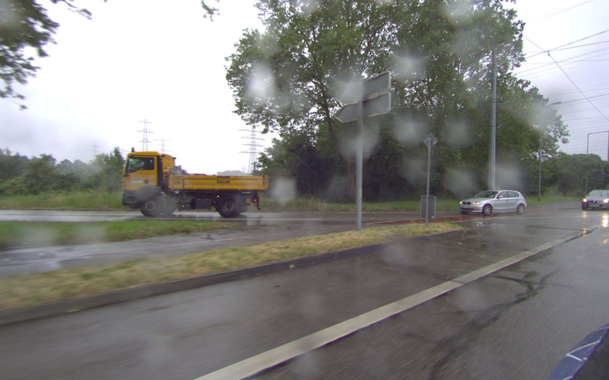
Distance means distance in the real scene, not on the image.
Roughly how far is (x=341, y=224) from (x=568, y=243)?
6.85 metres

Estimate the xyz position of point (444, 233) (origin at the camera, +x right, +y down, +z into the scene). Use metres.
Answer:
(4.26, 1.26, 10.56)

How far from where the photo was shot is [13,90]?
10.9m

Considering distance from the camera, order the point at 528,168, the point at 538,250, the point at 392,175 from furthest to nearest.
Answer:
the point at 528,168, the point at 392,175, the point at 538,250

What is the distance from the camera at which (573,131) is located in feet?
114

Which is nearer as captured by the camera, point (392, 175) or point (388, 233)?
point (388, 233)

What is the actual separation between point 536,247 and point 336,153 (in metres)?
19.1

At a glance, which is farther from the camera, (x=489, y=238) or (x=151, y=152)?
(x=151, y=152)

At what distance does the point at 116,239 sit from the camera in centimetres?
898

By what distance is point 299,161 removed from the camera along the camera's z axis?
24858 millimetres

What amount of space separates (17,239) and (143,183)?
8580mm

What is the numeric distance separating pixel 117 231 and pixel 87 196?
16.2m

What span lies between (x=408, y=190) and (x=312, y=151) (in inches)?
518

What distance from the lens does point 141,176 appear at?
16.0 m

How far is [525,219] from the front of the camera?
52.2ft

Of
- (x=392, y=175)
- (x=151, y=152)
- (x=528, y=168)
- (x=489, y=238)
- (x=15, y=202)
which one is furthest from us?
(x=528, y=168)

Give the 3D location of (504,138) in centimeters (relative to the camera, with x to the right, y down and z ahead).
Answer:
(1574, -389, 2728)

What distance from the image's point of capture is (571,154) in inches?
1721

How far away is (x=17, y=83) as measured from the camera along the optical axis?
10.9m

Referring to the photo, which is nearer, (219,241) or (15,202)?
(219,241)

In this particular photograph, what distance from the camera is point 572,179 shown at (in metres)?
43.9

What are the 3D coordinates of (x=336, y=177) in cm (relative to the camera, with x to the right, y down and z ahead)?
(236, -89, 2532)

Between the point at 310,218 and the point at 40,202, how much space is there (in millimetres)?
18364
